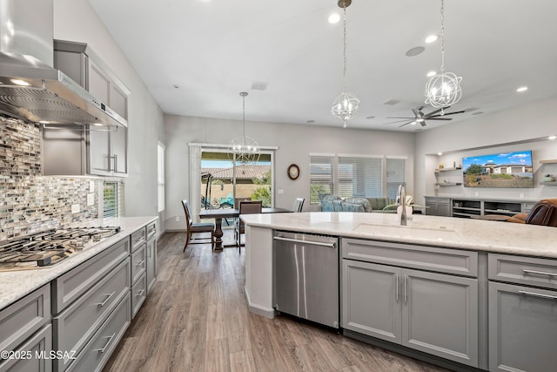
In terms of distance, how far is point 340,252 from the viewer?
6.45ft

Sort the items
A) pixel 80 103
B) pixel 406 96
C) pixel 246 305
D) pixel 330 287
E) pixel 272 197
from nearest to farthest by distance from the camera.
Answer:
pixel 80 103 < pixel 330 287 < pixel 246 305 < pixel 406 96 < pixel 272 197

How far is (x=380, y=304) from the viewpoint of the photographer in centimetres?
181

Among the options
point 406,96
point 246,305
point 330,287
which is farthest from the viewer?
point 406,96

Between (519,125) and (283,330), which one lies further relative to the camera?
(519,125)

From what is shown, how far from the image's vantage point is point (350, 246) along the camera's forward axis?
192 centimetres

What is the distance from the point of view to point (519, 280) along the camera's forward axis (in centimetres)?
142

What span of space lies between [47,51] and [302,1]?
216cm

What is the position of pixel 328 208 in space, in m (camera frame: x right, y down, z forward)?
(1.29, 0.58, 6.15)

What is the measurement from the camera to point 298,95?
497 centimetres

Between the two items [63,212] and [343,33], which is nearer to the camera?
[63,212]

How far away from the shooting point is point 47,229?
187 cm

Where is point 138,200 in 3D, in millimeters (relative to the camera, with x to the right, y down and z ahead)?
(-2293, 243, 3926)

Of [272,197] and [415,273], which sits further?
[272,197]

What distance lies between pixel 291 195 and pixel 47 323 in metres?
6.41

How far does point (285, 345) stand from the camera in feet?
6.27

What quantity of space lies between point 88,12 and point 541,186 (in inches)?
337

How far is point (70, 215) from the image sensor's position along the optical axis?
2.21 metres

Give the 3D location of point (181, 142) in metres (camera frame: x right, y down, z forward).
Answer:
(-2.58, -1.16, 6.36)

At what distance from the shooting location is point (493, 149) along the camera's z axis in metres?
6.35

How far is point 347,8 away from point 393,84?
240cm

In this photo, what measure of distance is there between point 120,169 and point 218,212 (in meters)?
2.32

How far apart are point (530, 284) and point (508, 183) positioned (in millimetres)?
6187
